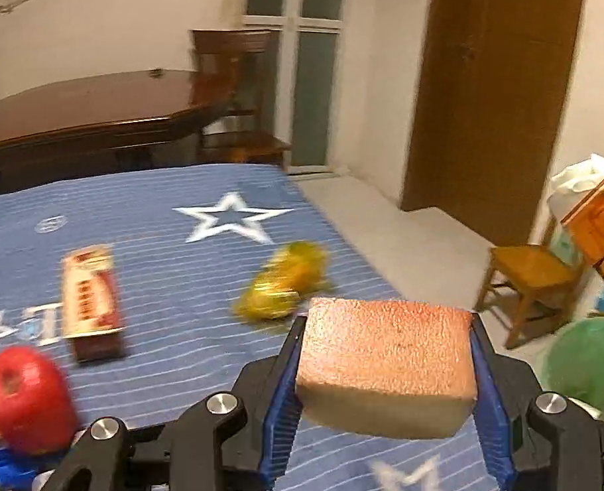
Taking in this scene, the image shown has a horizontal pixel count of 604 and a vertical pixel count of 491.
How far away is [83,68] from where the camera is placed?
71.42 inches

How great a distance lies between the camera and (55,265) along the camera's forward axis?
43.8cm

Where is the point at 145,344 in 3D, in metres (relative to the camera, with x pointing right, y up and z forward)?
(-0.147, -0.090, 0.348)

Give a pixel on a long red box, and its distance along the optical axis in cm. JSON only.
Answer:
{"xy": [88, 299], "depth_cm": 35.5}

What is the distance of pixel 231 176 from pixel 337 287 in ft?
1.087

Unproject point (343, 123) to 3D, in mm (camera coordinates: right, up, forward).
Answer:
(253, 791, 2566)

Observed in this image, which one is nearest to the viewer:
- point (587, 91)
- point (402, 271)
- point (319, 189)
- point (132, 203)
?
point (132, 203)

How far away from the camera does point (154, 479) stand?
73mm

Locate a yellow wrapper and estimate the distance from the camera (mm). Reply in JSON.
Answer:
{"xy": [286, 280], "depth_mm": 383}

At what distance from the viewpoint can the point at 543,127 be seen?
148.7cm

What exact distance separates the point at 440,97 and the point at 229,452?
2.216m

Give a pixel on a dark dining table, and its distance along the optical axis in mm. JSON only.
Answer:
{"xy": [83, 113], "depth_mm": 1073}

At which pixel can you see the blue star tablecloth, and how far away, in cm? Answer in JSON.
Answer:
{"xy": [188, 247], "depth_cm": 49.1}

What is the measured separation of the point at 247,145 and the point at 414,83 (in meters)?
0.933

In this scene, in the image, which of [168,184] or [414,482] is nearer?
[414,482]

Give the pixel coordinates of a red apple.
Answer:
[27, 397]

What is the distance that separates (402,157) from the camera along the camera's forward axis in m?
2.223

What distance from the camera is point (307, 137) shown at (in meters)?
2.607

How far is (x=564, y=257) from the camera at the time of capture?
1254 millimetres

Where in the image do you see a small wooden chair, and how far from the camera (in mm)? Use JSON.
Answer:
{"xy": [527, 286], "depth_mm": 1169}

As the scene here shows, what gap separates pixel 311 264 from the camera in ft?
1.313

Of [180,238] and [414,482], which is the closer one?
[414,482]
